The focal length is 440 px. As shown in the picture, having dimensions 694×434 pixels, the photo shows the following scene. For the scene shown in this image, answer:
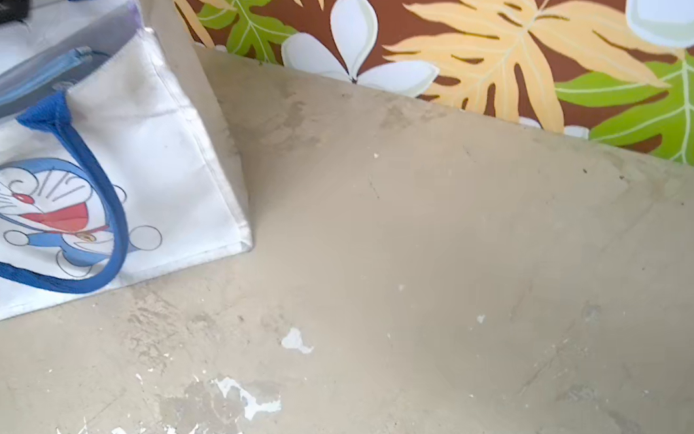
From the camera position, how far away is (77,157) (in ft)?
0.962

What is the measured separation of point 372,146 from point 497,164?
13.3 cm

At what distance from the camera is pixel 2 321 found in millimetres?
432

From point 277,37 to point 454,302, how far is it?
431 millimetres

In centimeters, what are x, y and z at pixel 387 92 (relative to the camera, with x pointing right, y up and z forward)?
(4.3, 14.1, 59.4)

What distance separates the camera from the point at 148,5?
324 mm

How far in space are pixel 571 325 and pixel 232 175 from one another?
327 mm

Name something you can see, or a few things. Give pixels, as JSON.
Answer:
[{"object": "white canvas bag", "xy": [74, 179]}]

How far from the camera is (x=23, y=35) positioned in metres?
0.407

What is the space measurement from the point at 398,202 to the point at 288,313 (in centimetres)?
16.2

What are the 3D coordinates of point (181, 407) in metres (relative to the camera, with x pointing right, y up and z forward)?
(-0.151, -0.162, 0.367)

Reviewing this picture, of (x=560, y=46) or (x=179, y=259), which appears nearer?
(x=179, y=259)

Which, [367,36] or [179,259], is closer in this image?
[179,259]

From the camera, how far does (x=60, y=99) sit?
10.50 inches

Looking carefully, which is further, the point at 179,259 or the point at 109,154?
the point at 179,259

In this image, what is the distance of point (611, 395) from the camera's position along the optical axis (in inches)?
14.29

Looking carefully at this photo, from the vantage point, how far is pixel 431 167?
514 millimetres

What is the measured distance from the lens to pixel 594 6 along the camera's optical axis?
45.8cm
